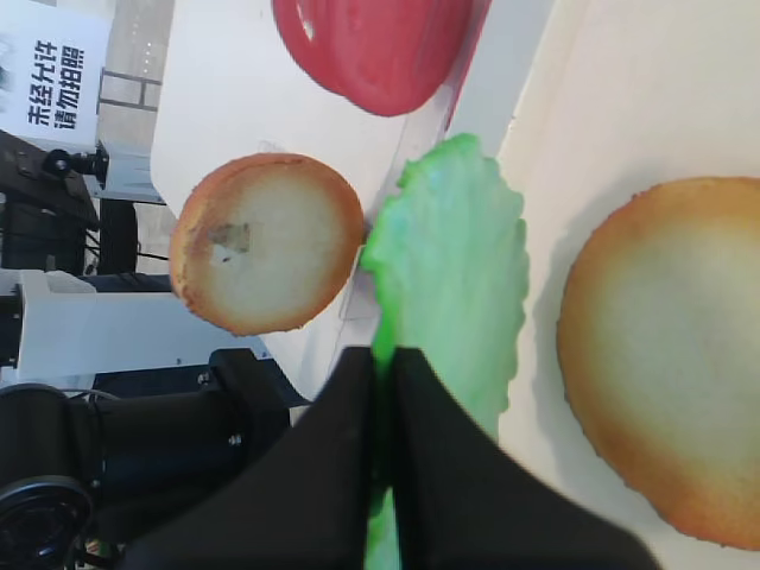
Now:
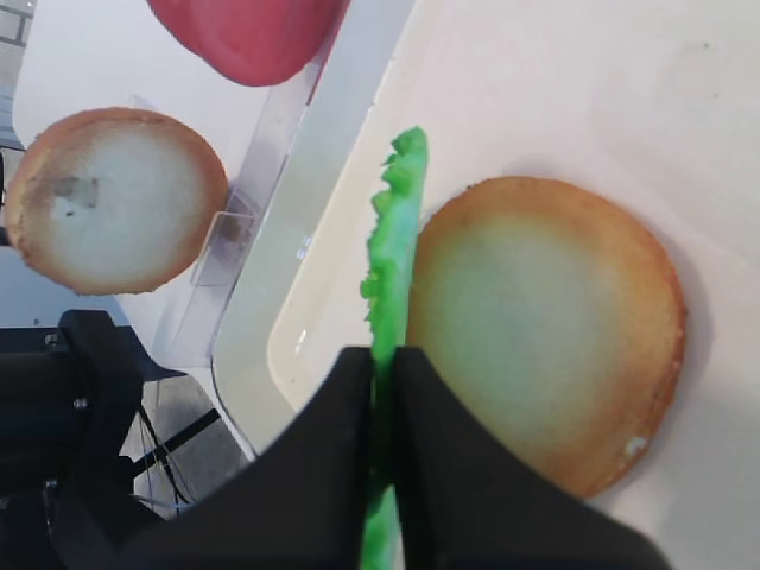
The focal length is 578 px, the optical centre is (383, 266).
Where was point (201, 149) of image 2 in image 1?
[338, 184]
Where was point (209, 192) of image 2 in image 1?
[347, 226]
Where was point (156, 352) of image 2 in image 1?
[301, 384]
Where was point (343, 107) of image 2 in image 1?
[483, 125]
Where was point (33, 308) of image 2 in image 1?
[176, 348]
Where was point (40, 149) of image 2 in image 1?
[198, 200]
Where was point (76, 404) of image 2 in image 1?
[231, 441]
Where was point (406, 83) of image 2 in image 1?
[550, 92]
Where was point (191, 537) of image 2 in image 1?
on the gripper
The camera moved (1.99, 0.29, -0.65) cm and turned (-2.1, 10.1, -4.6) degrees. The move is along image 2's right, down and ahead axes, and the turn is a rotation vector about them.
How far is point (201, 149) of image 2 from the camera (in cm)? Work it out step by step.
Match in image 1: (338, 184)
Lens distortion: small
Corrected for the turn = (338, 184) rotated by (2.1, -10.1, 4.6) degrees = (240, 152)
Shift in x = 240 − 201 = 39 px
Pixels from centre = 240 − 383 = -143 px
Depth = (focal length × move right − pixels from centre × move ahead) / shift = (578 × 1.99 − (-143) × (-0.65)) / 39 = (1150.22 − 92.95) / 39 = 1057.27 / 39 = 27.1 cm
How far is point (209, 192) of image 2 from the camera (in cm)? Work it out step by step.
Match in image 1: (347, 226)
Lens distortion: small
Corrected for the turn = (347, 226) rotated by (2.1, -10.1, 4.6) degrees = (247, 196)
Shift in x = 247 − 209 = 38 px
Pixels from centre = 247 − 383 = -136 px
Depth = (focal length × move right − pixels from centre × move ahead) / shift = (578 × 1.99 − (-136) × (-0.65)) / 38 = (1150.22 − 88.4) / 38 = 1061.82 / 38 = 27.9 cm
